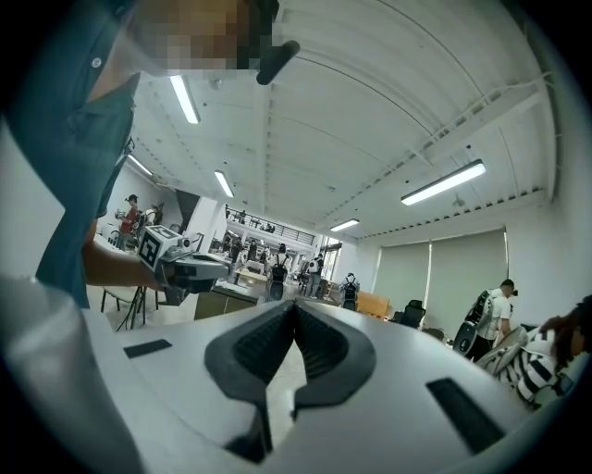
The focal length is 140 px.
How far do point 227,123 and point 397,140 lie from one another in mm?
2288

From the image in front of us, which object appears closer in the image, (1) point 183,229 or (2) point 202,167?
(2) point 202,167

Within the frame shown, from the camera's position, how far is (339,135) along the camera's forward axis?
1.47 metres

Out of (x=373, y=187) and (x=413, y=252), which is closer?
(x=373, y=187)

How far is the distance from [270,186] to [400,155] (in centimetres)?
271.1

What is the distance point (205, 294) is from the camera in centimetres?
156.1

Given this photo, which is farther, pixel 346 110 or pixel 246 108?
pixel 246 108

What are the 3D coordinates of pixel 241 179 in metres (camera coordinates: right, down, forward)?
(-1.371, -1.362, 3.197)

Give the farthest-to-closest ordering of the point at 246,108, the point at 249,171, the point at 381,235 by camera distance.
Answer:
the point at 381,235, the point at 249,171, the point at 246,108

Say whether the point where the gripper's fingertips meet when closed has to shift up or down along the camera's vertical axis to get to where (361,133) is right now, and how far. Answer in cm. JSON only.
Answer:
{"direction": "up", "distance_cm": 123.6}

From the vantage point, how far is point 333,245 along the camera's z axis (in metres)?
6.40

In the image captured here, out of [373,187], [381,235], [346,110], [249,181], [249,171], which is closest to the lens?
[346,110]

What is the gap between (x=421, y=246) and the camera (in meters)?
2.88

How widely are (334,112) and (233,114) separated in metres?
1.31

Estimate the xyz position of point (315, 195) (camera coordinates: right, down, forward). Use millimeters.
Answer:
(446, -894, 3183)

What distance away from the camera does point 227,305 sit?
63.52 inches

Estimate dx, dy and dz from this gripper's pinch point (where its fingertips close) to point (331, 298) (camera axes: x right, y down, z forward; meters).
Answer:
(1.459, 2.663, 5.310)

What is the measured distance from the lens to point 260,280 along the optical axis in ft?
11.17

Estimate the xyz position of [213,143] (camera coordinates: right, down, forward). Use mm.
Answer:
(-1526, -1655, 2040)

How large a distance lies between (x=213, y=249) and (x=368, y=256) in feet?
18.93

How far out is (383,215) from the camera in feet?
10.04

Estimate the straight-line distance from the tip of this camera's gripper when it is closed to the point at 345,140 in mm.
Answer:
1973

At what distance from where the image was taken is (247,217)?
6.69 meters

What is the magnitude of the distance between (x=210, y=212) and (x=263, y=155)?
14.221 feet

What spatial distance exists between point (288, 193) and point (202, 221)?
12.532 feet

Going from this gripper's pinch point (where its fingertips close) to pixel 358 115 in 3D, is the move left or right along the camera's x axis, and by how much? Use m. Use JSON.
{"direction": "right", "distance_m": 0.661}

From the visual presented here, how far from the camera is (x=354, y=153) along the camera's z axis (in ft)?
5.50
